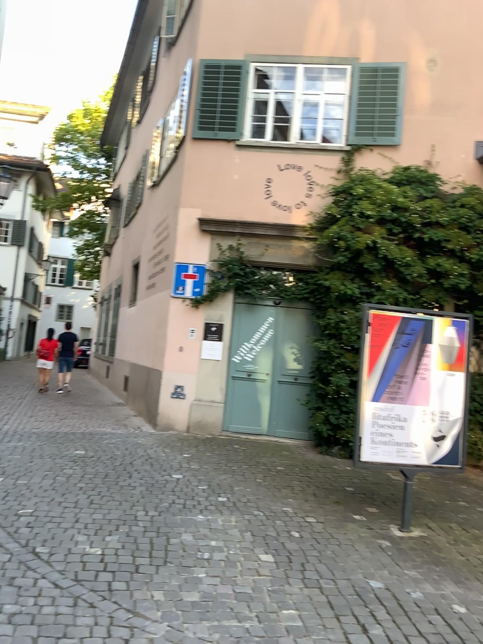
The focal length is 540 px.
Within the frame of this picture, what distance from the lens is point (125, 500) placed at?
455cm

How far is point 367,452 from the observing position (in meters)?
4.63

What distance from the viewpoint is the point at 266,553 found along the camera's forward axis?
12.4ft

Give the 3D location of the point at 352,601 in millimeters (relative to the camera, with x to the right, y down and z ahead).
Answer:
(676, 1734, 3244)

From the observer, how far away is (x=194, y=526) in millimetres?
4156

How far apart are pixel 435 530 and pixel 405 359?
1466 millimetres

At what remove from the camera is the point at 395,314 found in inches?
187

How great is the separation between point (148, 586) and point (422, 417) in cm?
274

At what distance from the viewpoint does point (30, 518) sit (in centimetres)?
396

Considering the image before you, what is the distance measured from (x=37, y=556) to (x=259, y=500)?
2.13 m

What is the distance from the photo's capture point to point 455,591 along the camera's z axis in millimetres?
3504

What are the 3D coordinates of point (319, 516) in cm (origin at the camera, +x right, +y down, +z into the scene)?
(69, 176, 470)

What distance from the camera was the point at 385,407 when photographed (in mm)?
4691

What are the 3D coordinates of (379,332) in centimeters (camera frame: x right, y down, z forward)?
(123, 15, 472)

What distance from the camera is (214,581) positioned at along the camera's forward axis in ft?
10.8
